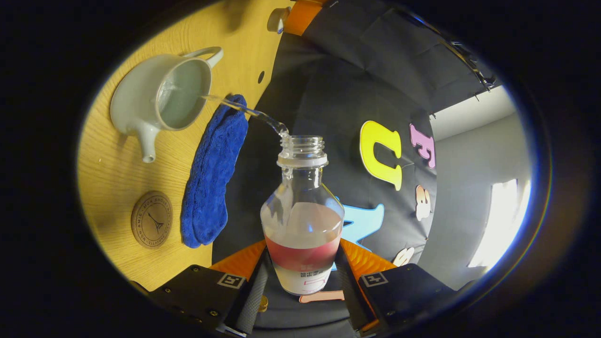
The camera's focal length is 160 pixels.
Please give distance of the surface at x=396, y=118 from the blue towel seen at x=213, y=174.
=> 89.2 cm.
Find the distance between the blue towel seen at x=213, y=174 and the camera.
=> 25.1 cm.
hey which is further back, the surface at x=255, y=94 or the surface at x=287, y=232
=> The surface at x=255, y=94.
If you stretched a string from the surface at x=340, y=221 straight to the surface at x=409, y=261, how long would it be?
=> 98.4 cm.
